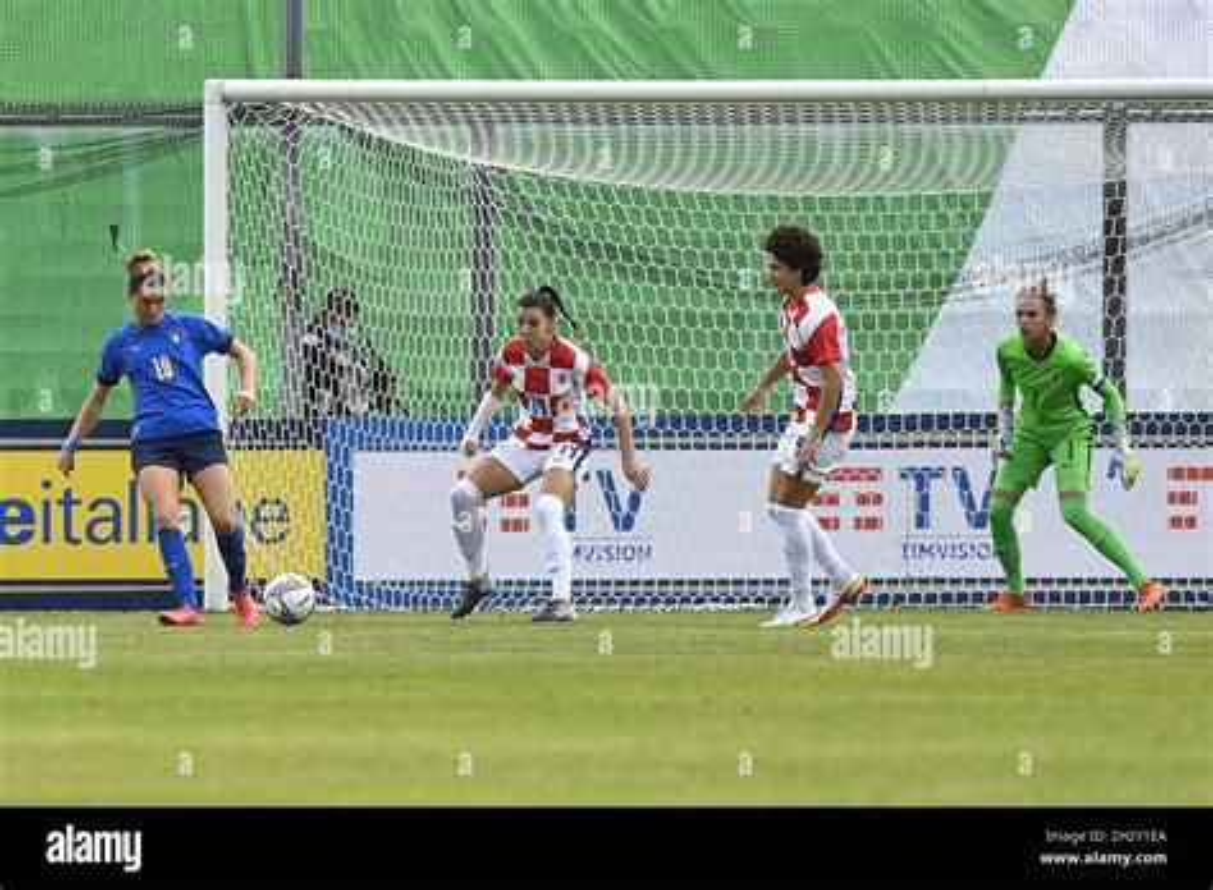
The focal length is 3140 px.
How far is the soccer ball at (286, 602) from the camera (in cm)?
1828.1
